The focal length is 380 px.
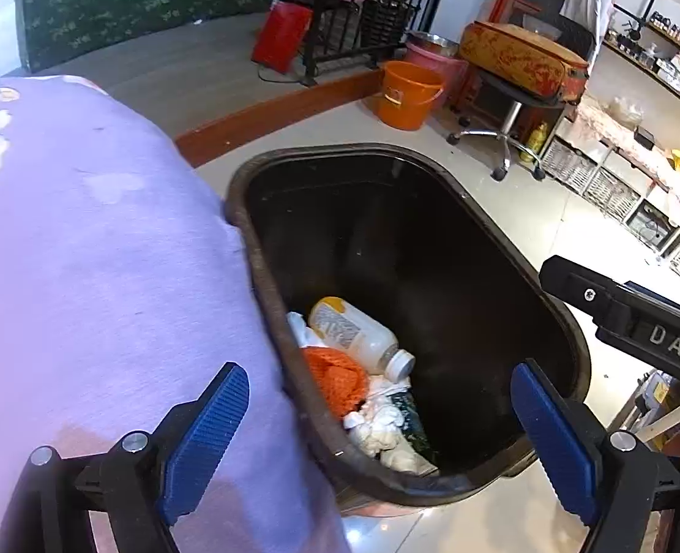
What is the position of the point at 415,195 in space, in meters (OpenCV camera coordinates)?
(0.073, -0.080, 0.358)

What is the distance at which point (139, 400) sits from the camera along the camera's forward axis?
5.12 inches

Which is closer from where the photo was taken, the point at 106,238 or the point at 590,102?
the point at 106,238

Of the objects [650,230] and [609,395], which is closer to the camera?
[609,395]

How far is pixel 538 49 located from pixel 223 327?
1.49m

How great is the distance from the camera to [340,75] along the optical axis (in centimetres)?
155.7

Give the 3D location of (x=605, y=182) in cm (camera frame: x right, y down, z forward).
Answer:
(125.9, -44.8, 143.4)

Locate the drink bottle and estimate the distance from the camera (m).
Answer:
[354, 331], 0.439 m

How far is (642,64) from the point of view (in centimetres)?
115.3

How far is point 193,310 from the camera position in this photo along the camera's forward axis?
6.32 inches

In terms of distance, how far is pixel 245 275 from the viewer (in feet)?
0.68

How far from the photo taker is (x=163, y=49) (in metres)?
1.56

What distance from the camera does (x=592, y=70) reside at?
1.37 meters

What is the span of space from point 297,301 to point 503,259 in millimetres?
242

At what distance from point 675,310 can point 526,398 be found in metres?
0.06

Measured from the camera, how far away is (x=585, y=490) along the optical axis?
2.17 inches

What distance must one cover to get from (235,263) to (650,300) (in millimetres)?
192

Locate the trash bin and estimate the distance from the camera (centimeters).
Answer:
(503, 245), 28.9 centimeters

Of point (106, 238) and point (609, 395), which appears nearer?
point (106, 238)
